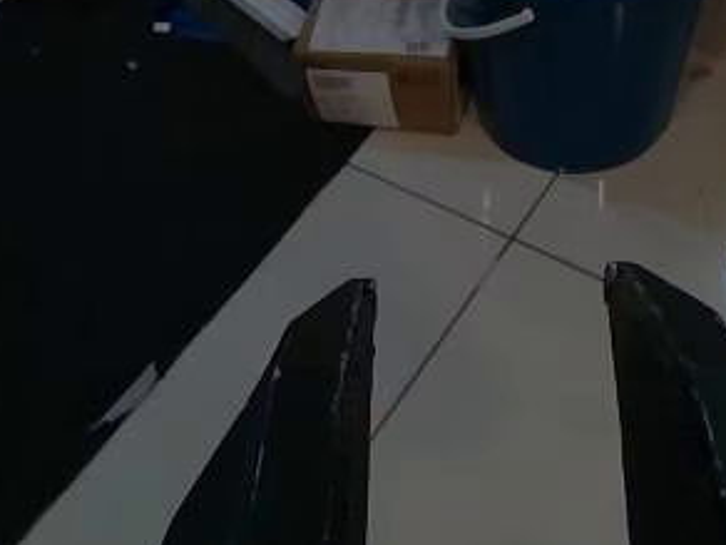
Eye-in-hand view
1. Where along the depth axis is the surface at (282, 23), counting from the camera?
~42.6 inches.
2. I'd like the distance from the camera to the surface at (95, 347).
~38.8 inches.
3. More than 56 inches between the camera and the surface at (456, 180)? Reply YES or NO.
NO.
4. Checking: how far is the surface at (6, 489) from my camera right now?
~36.2 inches.
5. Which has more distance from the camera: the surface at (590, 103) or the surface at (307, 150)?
The surface at (307, 150).
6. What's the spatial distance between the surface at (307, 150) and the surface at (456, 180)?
~6.5 inches.
